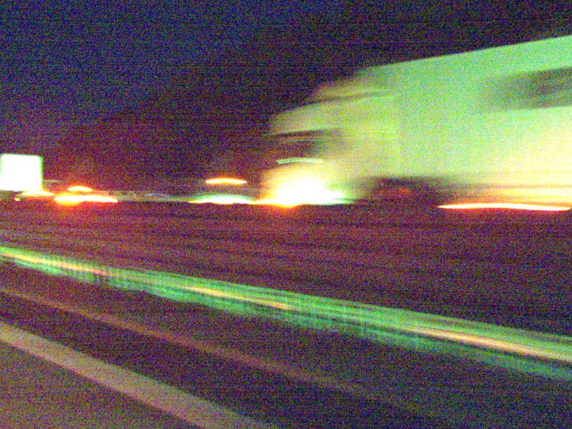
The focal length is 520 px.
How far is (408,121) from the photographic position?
11647mm

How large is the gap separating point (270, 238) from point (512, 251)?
2121mm

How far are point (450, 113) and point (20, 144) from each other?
34.2m

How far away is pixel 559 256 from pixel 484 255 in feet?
1.47

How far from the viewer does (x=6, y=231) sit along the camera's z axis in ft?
27.7

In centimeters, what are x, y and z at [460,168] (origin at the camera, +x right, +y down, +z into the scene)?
(364, -94, 1100)

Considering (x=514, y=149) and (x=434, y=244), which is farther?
(x=514, y=149)

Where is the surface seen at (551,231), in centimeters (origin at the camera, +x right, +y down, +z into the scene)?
(168, 10, 339)

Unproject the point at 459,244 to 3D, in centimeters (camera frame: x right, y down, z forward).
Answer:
(123, 20, 377)

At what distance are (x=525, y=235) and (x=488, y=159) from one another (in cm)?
768

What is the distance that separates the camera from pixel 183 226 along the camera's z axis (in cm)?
555

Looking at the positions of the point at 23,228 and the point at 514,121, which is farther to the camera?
the point at 514,121

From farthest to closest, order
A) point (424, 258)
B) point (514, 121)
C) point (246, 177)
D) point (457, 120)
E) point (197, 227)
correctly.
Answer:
point (246, 177)
point (457, 120)
point (514, 121)
point (197, 227)
point (424, 258)

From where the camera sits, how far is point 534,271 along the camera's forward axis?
3.47 metres

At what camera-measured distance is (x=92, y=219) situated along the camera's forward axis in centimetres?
666

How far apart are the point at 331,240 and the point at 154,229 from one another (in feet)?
7.89

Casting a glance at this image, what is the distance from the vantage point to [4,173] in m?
36.0

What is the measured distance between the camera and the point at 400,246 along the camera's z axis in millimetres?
4094

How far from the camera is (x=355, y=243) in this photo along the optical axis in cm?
436

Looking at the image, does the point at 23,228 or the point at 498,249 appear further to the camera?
the point at 23,228

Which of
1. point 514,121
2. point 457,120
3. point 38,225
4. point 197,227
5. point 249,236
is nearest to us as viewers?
point 249,236

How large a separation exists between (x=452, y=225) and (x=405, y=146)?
8.09m

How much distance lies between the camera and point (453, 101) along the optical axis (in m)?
11.0
